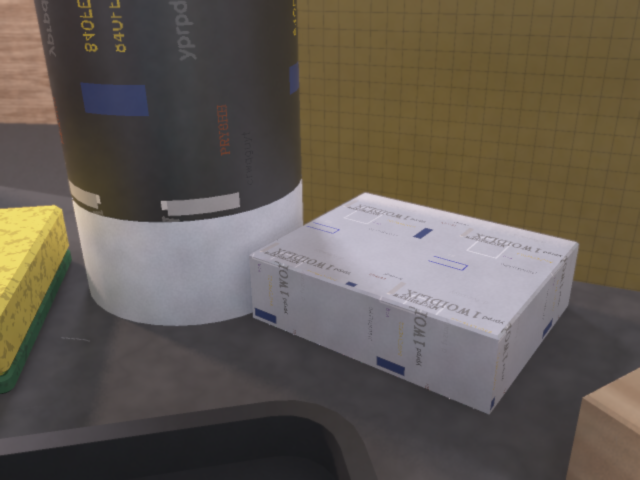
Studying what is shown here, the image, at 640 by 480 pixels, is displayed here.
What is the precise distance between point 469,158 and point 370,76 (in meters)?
0.124

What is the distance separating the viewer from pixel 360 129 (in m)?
0.628

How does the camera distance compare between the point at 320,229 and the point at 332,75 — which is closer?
the point at 320,229

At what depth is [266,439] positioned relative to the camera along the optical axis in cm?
15.6

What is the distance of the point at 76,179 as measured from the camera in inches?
8.37

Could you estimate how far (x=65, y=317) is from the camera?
0.745ft

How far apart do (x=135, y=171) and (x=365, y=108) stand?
1.463 feet

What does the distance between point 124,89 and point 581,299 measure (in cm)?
17.8

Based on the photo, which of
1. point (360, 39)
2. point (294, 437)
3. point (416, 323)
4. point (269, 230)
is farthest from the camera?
point (360, 39)

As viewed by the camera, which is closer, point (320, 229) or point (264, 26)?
point (264, 26)

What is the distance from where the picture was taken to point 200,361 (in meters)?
0.201

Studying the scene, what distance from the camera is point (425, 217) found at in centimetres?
24.0

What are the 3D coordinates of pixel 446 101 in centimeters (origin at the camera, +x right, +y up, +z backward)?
(11.9, 13.0, -58.3)

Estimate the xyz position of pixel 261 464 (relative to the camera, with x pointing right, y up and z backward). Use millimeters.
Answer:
(-15, -57, -156)

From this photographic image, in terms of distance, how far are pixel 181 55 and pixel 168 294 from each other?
81mm

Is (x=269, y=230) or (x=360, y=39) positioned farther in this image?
(x=360, y=39)

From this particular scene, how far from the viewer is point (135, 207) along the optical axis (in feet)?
0.666

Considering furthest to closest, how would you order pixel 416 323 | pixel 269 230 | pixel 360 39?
pixel 360 39 > pixel 269 230 > pixel 416 323

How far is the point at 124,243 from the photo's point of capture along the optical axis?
0.690 ft

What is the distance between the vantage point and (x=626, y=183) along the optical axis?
549mm

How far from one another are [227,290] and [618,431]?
13.2 cm

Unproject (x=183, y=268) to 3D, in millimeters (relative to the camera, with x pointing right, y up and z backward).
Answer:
(-47, -10, -212)

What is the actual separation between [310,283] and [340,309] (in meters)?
0.013
